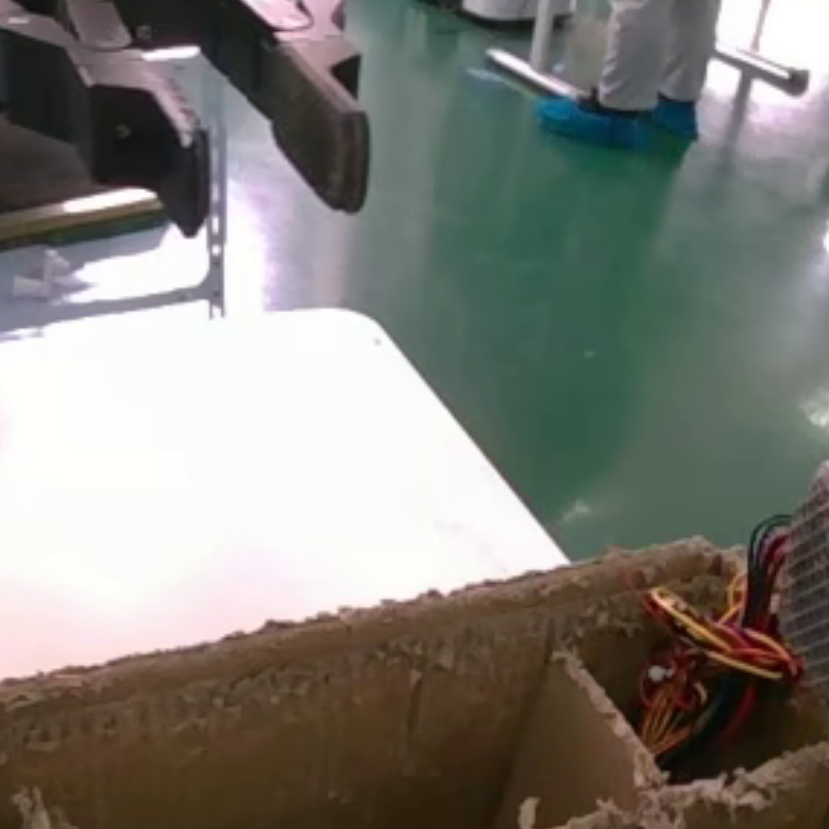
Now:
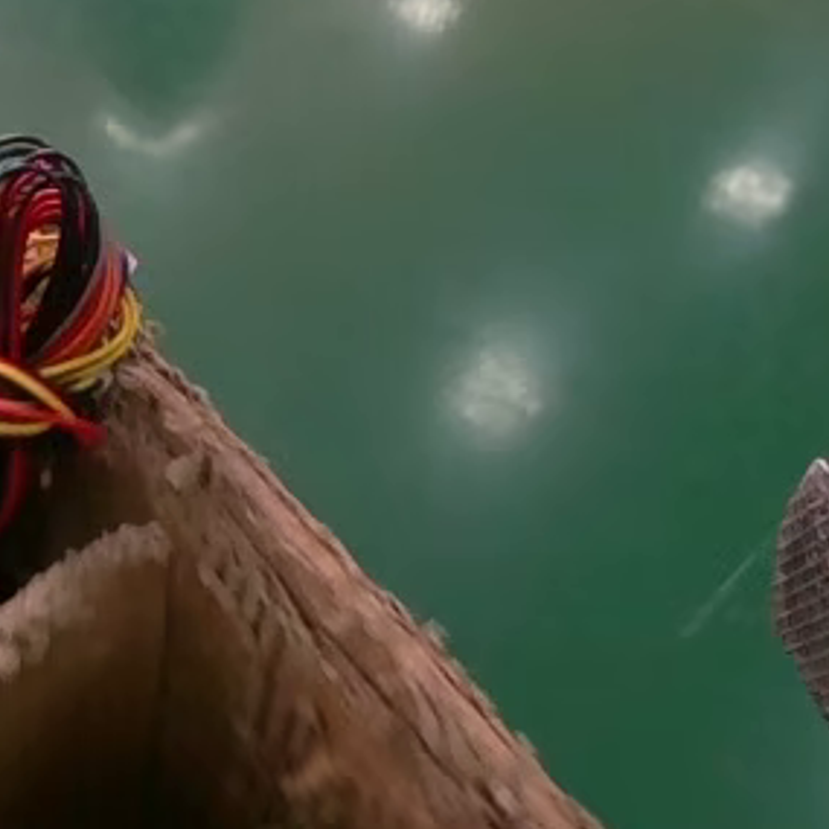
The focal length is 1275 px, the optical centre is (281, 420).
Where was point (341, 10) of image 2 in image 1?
[771, 405]
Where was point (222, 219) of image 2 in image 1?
hidden
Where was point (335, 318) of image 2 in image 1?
hidden
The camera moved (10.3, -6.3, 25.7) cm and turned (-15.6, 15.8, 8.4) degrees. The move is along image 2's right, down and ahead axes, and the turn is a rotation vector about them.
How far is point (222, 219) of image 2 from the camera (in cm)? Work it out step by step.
In image 1: hidden, so can't triangulate
Depth by eye ≈ 179.6 cm
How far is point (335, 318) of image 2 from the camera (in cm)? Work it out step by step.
In image 1: hidden, so can't triangulate
Depth by eye ≈ 168.4 cm
